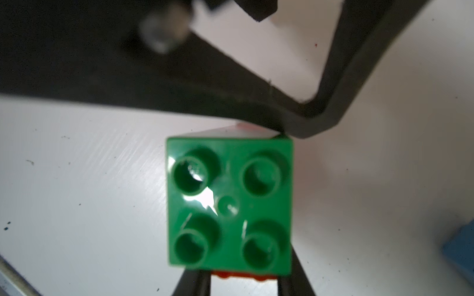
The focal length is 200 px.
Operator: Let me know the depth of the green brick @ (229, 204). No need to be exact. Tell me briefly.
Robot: The camera is separated from the green brick @ (229, 204) by 0.06 meters.
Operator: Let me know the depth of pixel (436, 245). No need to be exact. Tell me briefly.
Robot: The camera is separated from pixel (436, 245) by 0.14 meters.
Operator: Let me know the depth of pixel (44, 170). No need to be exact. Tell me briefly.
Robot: The camera is separated from pixel (44, 170) by 0.16 meters.
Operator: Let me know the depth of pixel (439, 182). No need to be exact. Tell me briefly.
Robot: The camera is separated from pixel (439, 182) by 0.14 meters.
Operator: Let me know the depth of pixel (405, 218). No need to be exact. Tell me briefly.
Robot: The camera is separated from pixel (405, 218) by 0.14 meters.
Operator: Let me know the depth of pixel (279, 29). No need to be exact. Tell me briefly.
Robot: The camera is separated from pixel (279, 29) by 0.14 meters.
